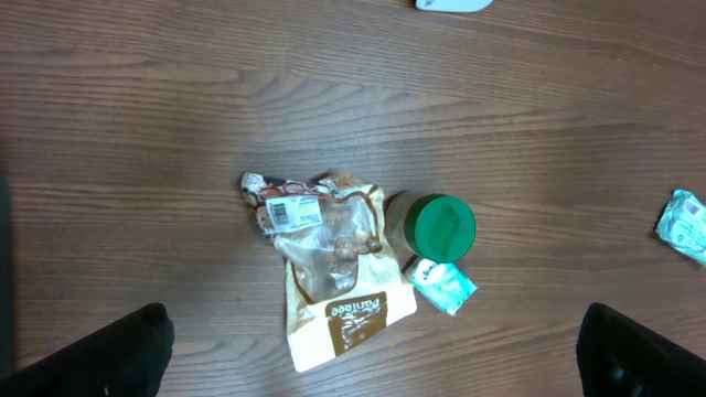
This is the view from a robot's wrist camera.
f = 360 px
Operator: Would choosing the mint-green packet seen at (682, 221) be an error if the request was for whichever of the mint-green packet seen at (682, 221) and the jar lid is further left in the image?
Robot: yes
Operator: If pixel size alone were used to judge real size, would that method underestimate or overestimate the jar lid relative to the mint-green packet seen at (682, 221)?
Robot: overestimate
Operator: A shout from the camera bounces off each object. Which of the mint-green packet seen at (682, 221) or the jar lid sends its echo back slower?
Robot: the mint-green packet
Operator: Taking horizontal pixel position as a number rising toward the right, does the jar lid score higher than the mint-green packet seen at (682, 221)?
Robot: no
